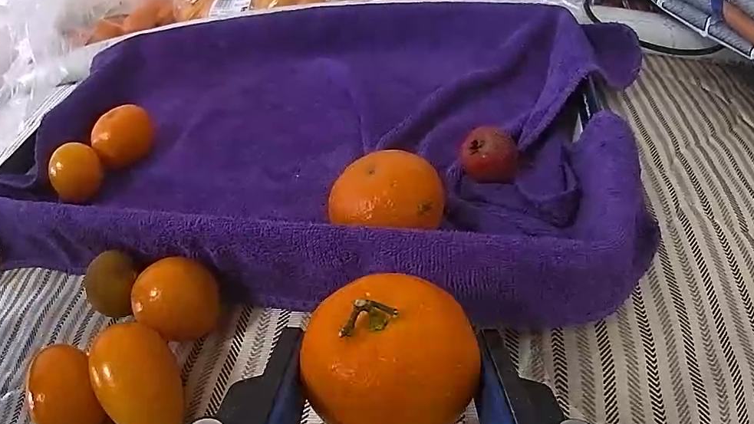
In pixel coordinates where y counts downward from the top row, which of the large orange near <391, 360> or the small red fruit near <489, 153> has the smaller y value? The small red fruit
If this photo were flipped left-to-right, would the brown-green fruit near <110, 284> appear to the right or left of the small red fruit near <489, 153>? Right
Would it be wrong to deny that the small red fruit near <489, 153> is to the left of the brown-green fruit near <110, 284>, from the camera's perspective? No
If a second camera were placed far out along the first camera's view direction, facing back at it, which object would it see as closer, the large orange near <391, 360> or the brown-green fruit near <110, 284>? The brown-green fruit
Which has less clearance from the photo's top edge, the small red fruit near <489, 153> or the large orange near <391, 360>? The small red fruit
